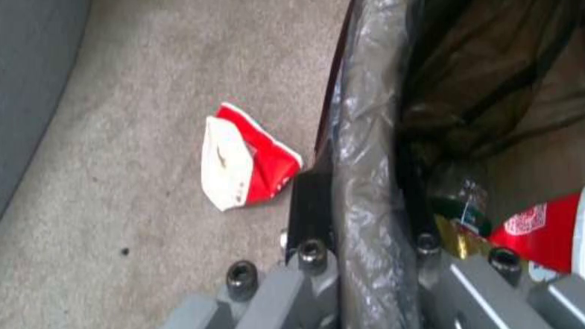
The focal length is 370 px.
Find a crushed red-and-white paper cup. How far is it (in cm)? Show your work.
Pixel: (247, 166)
Edge pixels: (204, 138), (275, 194)
Size in the image = √((275 − 204)² + (194 − 138)²) = 90 px
True size ≈ 12.9 cm
Distance from the camera = focal length × true size / size in the image = 370 × 12.9 / 90 = 53.0 cm
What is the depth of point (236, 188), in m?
0.499
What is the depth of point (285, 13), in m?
0.682
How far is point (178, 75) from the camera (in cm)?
64.6
